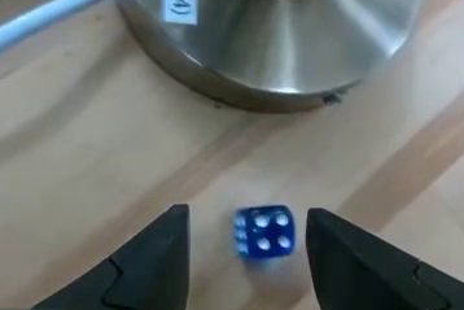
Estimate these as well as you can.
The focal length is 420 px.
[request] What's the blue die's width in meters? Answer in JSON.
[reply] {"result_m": 0.017}
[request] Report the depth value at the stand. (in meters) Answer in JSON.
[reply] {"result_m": 0.118}
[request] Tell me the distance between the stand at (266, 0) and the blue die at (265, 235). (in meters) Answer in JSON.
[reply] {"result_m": 0.065}
